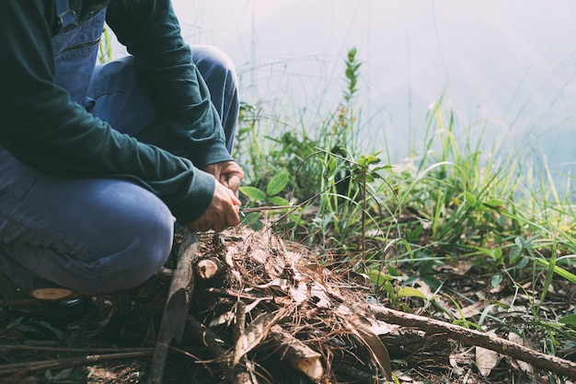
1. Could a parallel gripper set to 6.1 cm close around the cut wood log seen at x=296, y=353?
yes
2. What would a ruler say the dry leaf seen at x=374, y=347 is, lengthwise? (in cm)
14
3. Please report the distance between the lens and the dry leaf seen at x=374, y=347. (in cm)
182
